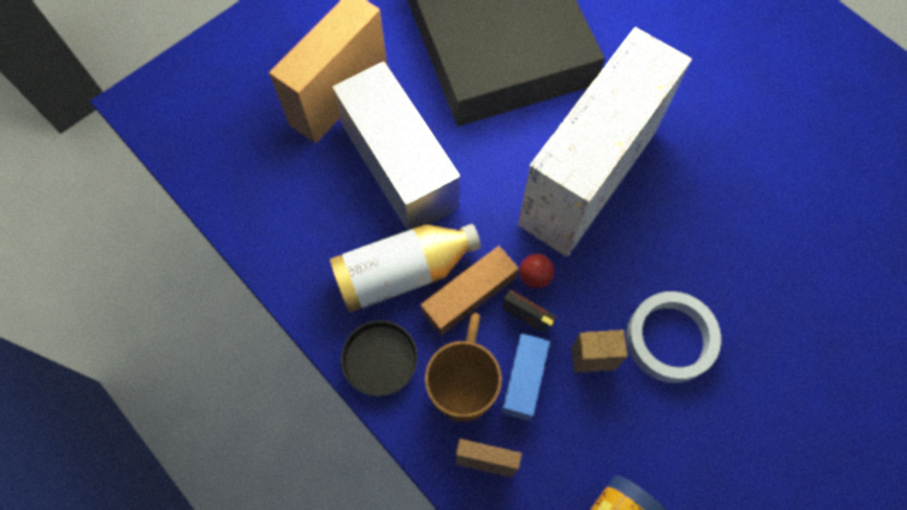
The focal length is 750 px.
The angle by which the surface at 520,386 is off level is 0°.
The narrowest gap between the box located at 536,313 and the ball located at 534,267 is 0.022 m.
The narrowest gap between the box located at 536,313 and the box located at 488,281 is 0.015 m.
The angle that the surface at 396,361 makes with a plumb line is 90°.
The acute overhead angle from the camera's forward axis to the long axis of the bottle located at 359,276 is 68°.
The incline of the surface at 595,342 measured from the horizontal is 0°.
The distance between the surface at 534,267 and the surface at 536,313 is 0.056 m.
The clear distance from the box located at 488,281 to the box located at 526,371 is 0.061 m.
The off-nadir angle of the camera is 21°.
